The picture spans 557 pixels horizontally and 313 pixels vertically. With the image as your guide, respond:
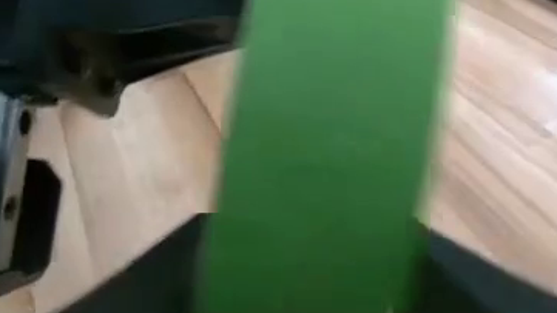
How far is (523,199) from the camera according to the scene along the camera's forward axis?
1.214 feet

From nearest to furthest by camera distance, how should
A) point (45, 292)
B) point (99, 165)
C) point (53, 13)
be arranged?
point (53, 13) → point (45, 292) → point (99, 165)

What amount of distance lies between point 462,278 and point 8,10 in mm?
95

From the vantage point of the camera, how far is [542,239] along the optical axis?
0.345 m

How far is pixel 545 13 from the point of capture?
537 mm

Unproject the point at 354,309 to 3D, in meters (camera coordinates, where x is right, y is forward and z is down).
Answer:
(0.010, 0.070, 0.021)

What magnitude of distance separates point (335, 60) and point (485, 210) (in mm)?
335

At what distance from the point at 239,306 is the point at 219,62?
494 mm

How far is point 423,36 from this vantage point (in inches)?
2.69

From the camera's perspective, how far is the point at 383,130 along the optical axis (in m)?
0.068

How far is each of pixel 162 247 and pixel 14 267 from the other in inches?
2.40

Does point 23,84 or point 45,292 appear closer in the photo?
point 23,84

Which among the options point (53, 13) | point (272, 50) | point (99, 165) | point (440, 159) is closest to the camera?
point (272, 50)

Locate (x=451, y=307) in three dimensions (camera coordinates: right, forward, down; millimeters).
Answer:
(26, 77, 23)

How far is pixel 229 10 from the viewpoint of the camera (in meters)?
0.112

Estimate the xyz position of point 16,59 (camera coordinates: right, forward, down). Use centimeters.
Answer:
(-5.1, 9.4, -1.9)

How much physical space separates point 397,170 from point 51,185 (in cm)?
10.8

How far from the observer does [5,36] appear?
0.095 meters

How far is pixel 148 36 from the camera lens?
0.127 m

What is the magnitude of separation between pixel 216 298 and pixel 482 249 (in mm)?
313

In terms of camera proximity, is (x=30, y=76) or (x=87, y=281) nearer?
(x=30, y=76)

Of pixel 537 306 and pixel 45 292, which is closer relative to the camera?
pixel 537 306

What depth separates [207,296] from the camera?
70 millimetres
